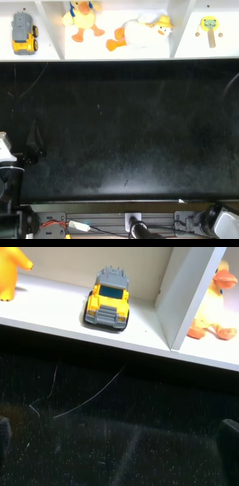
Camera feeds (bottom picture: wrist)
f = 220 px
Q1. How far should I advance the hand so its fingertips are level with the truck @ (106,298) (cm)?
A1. 22.3 cm

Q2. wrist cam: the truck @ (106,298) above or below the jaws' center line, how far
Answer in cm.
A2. 2.9 cm up

